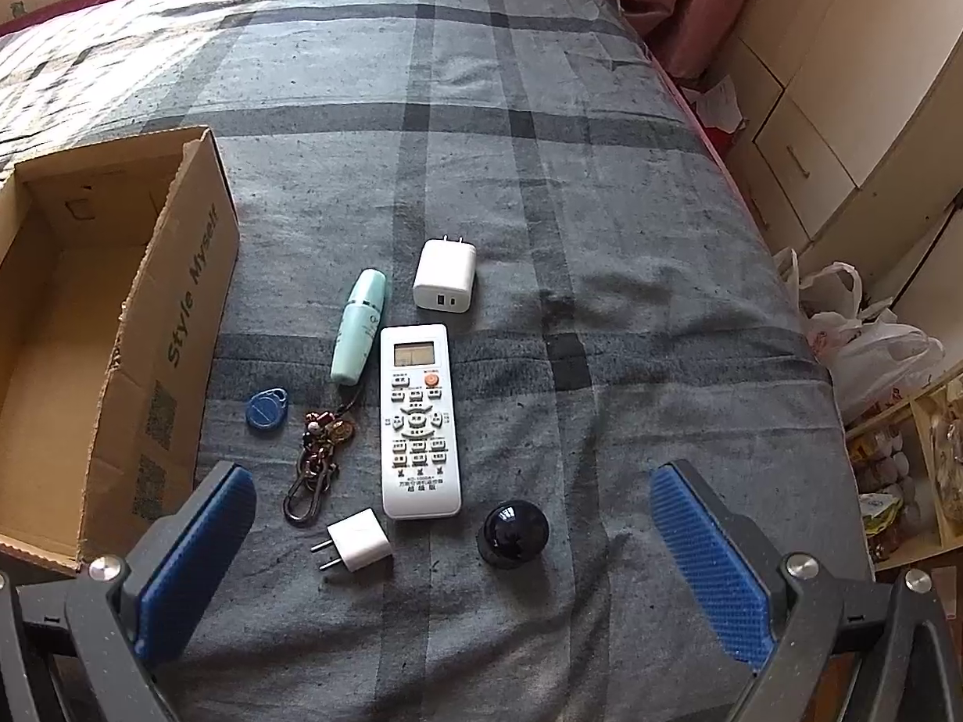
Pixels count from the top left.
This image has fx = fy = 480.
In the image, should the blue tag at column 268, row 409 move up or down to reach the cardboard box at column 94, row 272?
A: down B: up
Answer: B
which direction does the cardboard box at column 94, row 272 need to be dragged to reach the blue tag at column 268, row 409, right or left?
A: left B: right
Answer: B
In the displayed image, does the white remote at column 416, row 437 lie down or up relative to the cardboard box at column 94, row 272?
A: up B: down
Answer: B
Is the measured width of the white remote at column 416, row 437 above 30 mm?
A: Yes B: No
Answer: A
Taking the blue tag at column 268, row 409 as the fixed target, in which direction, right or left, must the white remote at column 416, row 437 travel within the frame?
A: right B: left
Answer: B
